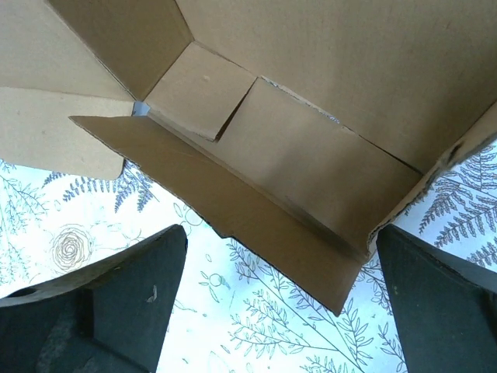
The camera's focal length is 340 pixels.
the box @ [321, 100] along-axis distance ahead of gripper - 0.085 m
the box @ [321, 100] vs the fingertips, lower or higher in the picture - higher
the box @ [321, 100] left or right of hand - right
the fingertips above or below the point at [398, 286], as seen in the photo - above
